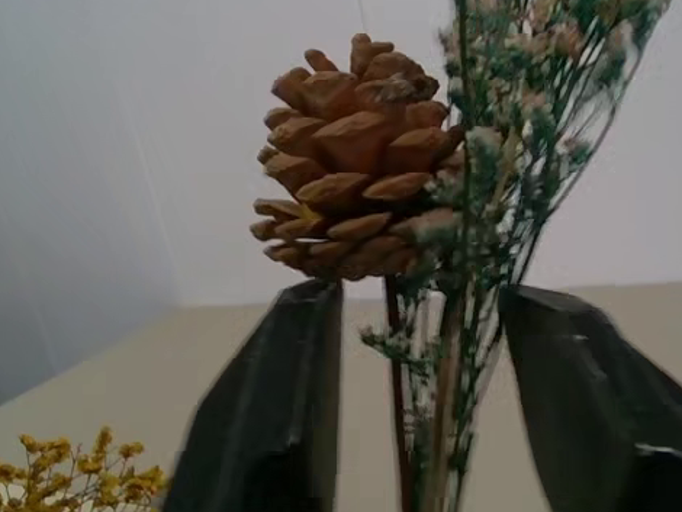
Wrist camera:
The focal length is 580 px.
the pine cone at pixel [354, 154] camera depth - 94 mm
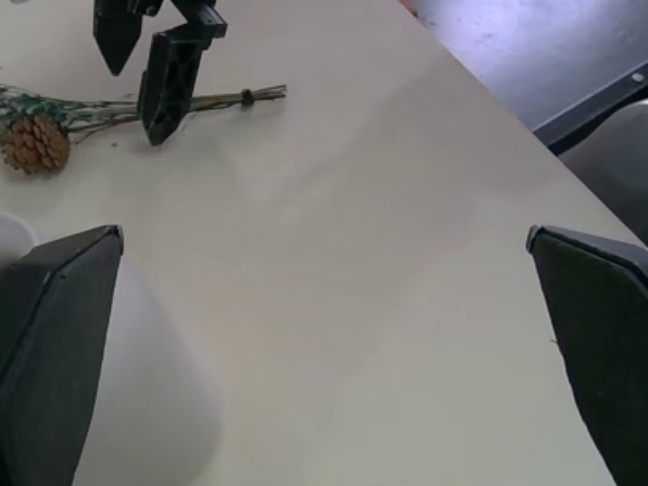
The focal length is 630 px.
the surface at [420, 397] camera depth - 275 mm
